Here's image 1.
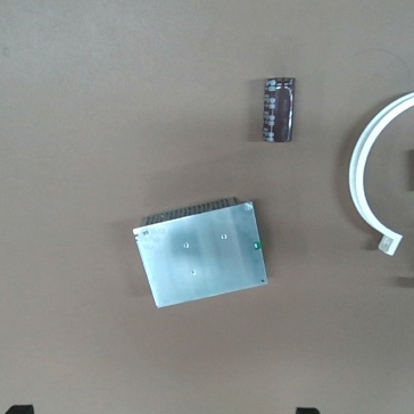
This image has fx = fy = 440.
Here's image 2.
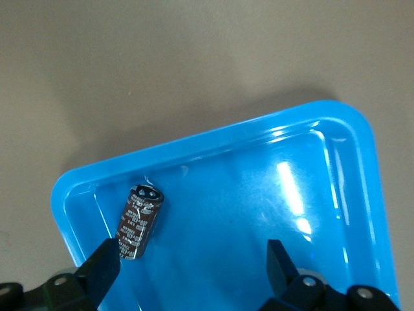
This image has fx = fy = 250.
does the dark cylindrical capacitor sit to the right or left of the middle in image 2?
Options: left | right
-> left
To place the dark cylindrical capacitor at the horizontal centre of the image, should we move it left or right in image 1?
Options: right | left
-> left
